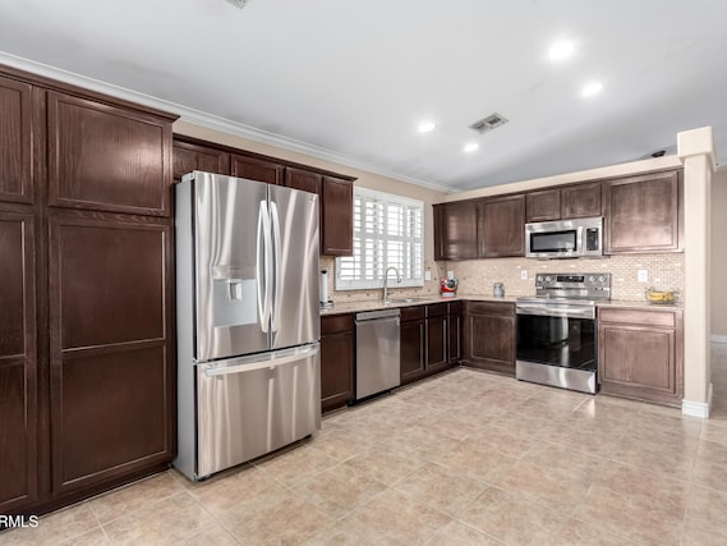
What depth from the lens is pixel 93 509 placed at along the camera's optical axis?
209 cm

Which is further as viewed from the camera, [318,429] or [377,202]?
[377,202]

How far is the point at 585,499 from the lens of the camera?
220cm

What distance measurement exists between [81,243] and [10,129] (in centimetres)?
63

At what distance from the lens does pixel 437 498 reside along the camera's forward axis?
2.22 metres

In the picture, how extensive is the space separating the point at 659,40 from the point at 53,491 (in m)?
5.13

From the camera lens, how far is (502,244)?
526 centimetres

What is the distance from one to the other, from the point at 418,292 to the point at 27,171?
180 inches

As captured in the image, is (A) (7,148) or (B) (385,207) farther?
(B) (385,207)

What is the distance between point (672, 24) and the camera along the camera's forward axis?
2932 millimetres

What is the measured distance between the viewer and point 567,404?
378 cm

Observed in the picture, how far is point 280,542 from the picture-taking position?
184 centimetres

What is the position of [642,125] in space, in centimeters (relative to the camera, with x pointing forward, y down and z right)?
(446, -169, 320)

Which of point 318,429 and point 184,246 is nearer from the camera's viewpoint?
point 184,246

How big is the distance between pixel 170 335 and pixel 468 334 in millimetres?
3787

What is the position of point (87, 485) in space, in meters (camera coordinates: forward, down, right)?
(2.13, 1.20, -1.56)

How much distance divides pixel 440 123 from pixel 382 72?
120 cm

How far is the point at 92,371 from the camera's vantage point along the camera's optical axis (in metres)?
2.14

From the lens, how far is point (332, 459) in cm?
268

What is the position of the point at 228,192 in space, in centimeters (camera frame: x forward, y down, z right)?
(245, -52, -88)

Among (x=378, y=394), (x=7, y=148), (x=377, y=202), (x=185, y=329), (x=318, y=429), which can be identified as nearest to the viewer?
(x=7, y=148)

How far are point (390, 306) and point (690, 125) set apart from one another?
162 inches

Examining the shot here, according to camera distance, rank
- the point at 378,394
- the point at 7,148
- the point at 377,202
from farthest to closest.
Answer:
the point at 377,202 > the point at 378,394 > the point at 7,148
